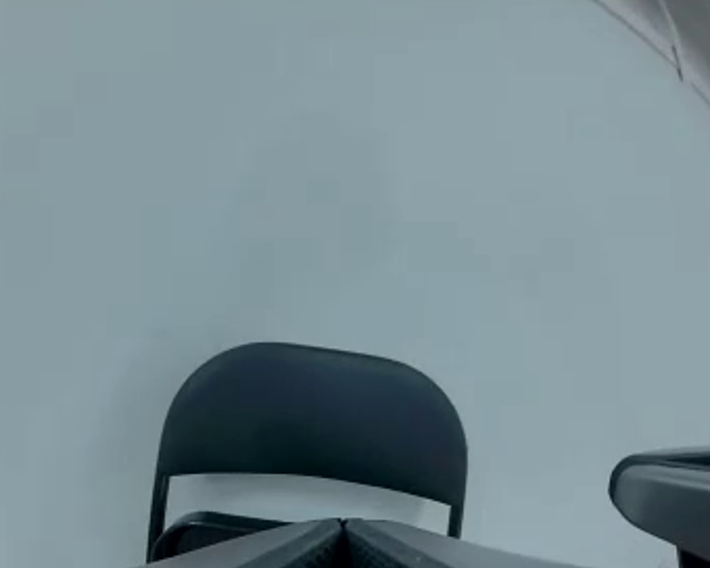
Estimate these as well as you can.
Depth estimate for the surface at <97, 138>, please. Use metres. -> 0.437 m.
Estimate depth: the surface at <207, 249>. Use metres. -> The depth is 0.448 m.
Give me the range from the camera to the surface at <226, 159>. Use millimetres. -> About 470 mm.
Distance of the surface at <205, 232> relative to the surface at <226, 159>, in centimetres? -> 11.9 cm
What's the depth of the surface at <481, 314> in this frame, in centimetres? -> The camera is 51.0 cm from the surface at <481, 314>.
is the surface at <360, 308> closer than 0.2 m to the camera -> nope
